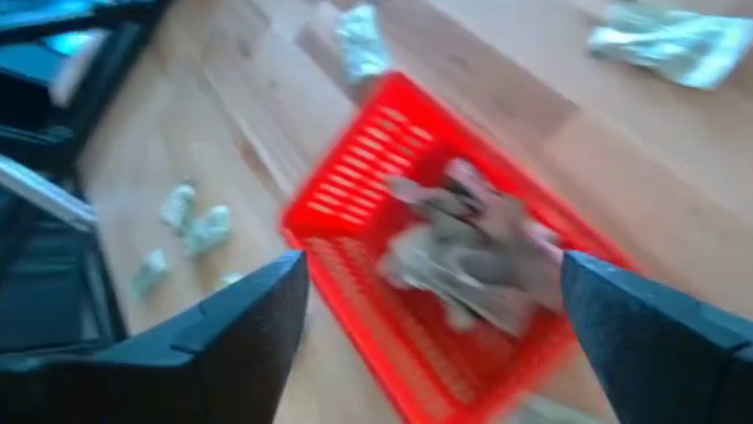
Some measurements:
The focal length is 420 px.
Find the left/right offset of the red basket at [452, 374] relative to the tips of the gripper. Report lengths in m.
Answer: 0.017 metres right.
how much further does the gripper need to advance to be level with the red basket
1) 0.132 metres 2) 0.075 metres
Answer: 2
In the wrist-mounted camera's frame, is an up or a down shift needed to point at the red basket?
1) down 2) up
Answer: 1
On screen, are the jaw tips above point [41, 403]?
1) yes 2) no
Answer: 1
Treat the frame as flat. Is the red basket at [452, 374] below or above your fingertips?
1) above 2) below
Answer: 2
